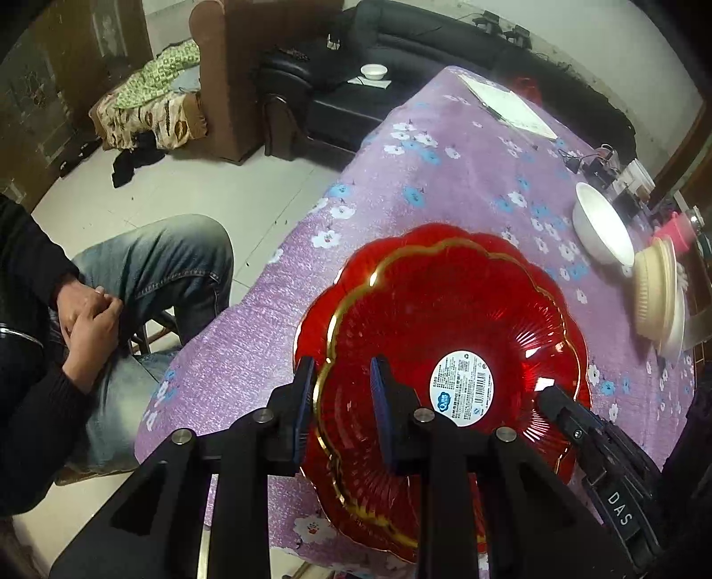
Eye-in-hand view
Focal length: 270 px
depth from camera for the surface at (329,108)
Roughly is fine.
Answer:
93cm
Depth of the pen at (491,111) from the viewer? Roughly is fine.
Answer:
35cm
The surface at (414,90) to the pen at (491,111), how far? Roughly is fine.
Answer:
96cm
Between the white label at (461,389) and the surface at (414,90), which is further from where the shot was taken?
Answer:
the surface at (414,90)
So which is further, the surface at (235,137) or the surface at (198,224)?
Answer:
the surface at (235,137)
